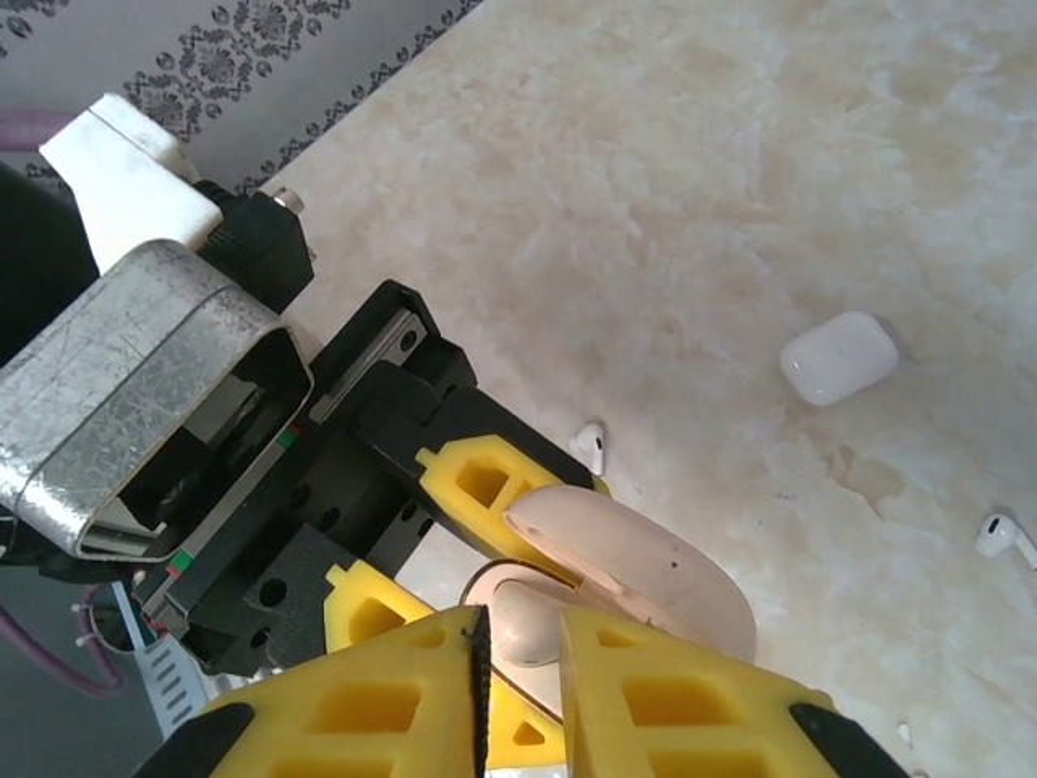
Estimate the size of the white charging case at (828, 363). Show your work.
True size ~ 6.0 cm
Opposite edges: (791, 383), (887, 333)
Size in the image = sqrt((887 - 791)**2 + (383 - 333)**2) = 108 px
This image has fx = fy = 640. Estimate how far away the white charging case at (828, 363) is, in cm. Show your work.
Depth = focal length * true size / size in the image = 640 * 6.0 / 108 = 35.6 cm
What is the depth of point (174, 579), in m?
0.136
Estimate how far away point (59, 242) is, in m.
0.157
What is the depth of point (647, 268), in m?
0.442
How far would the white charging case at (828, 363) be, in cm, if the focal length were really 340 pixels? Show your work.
Depth = focal length * true size / size in the image = 340 * 6.0 / 108 = 18.9 cm
